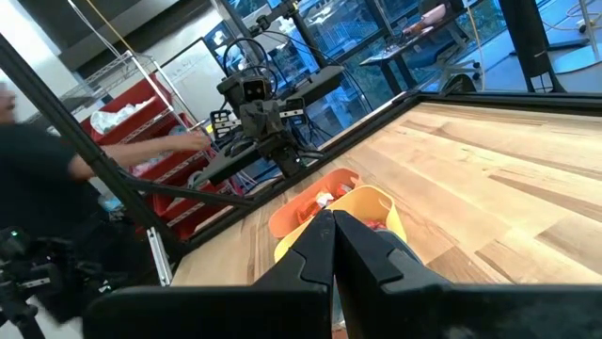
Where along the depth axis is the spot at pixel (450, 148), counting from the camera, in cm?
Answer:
49.8 centimetres.
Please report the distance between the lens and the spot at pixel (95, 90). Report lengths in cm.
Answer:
248.5 centimetres.
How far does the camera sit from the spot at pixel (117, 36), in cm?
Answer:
274.6 centimetres.
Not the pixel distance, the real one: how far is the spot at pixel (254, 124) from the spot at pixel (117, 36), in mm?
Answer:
2945 millimetres.
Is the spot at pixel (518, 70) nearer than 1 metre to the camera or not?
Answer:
No.
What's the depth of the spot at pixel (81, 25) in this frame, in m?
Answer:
2.671 metres.
